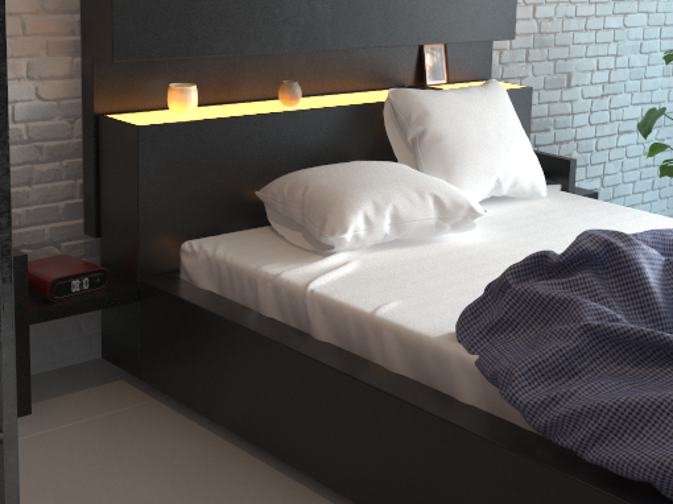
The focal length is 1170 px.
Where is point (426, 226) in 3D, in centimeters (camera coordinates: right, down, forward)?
(26, -7, 336)

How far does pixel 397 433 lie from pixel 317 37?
1.57 m

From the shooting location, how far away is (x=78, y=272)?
3281mm

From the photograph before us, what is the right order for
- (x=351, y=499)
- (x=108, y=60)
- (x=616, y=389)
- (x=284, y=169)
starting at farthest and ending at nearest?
(x=284, y=169)
(x=108, y=60)
(x=351, y=499)
(x=616, y=389)

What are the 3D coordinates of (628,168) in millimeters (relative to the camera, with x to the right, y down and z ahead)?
(1353, -385, 5296)

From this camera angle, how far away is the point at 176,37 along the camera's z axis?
3392 millimetres

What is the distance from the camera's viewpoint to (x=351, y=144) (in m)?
3.77

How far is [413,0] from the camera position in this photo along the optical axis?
12.9ft

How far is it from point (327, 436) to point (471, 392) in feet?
1.38

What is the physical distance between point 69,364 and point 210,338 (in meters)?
0.71

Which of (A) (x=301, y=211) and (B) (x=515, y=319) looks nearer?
(B) (x=515, y=319)

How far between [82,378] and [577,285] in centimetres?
165

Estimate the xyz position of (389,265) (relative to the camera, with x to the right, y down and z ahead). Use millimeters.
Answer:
(146, 37, 3176)

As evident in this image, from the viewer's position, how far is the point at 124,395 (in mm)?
3434

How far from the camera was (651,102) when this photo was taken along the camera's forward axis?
5300 millimetres

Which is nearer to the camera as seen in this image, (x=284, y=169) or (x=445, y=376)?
(x=445, y=376)

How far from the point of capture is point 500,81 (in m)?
4.59

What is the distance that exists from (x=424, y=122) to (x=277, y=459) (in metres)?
1.23

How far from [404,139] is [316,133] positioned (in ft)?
1.10

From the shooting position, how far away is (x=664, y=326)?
251 centimetres

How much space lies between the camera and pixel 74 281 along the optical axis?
10.7 ft

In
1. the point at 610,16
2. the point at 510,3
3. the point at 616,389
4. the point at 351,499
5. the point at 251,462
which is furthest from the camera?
the point at 610,16
